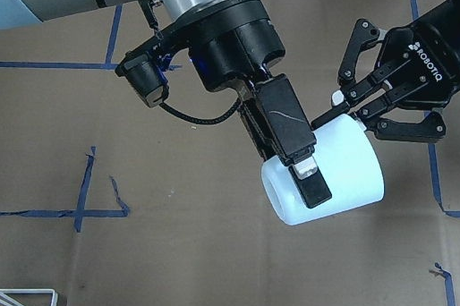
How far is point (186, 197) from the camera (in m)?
0.861
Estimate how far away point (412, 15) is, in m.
1.041
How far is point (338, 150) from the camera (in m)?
0.511
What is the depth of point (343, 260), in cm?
82.5
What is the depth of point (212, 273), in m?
0.807
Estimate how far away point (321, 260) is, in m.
0.826
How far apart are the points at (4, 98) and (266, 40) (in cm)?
59.5
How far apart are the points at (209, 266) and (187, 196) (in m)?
0.107
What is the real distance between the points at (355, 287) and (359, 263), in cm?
3.3
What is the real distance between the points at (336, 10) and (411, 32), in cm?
49.7
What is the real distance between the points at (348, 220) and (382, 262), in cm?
7.2
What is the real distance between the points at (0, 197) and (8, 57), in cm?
23.3
